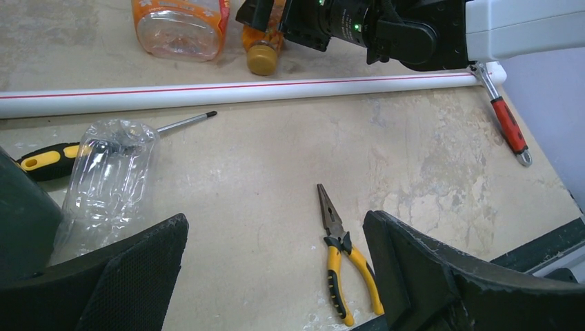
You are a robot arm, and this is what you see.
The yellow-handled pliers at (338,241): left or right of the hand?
right
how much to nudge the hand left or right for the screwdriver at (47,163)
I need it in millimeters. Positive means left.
+220
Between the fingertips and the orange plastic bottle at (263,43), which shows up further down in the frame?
the fingertips
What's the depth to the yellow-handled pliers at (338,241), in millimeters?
349
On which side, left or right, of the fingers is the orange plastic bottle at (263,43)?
left
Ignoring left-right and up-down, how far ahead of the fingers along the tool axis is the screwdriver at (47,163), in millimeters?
101
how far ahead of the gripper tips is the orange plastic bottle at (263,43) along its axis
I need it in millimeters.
302
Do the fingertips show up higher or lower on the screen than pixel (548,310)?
higher
